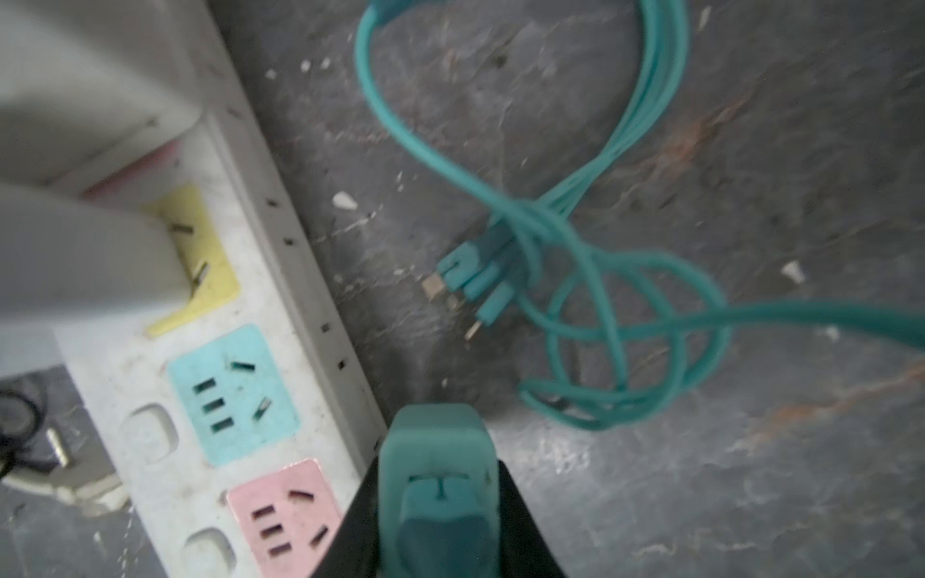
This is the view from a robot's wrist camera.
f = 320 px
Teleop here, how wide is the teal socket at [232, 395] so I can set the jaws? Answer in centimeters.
Looks like 3.1 centimeters.
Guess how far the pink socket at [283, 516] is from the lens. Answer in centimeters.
That's 9.7 centimeters.
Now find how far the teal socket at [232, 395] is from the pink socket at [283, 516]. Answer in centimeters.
roughly 3.7 centimeters
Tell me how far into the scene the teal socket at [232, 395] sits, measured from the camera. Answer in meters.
I'd estimate 0.096 meters.
